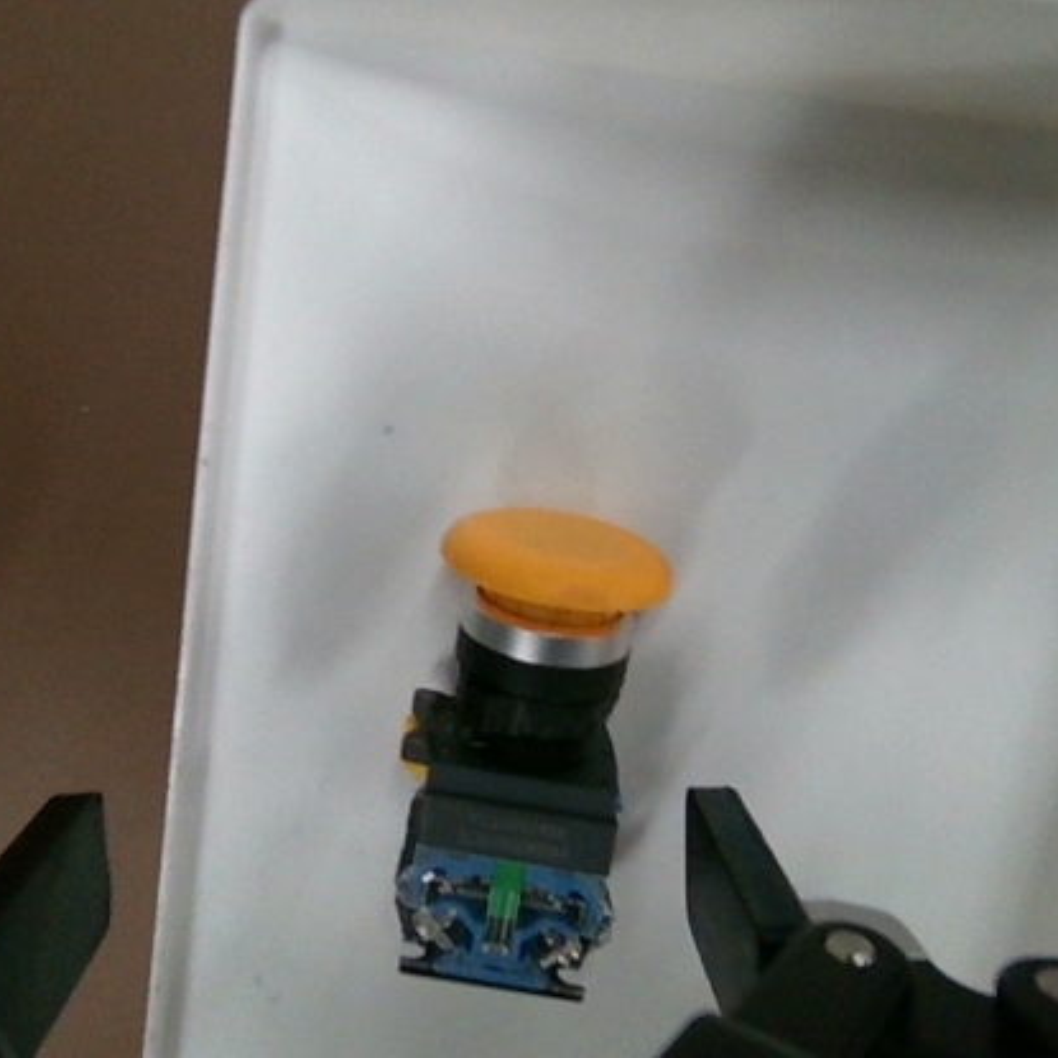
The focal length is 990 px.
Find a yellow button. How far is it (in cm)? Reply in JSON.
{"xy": [554, 567], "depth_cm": 18.1}
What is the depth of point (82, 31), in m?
0.381
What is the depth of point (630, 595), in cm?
18.5
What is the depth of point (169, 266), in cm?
39.5
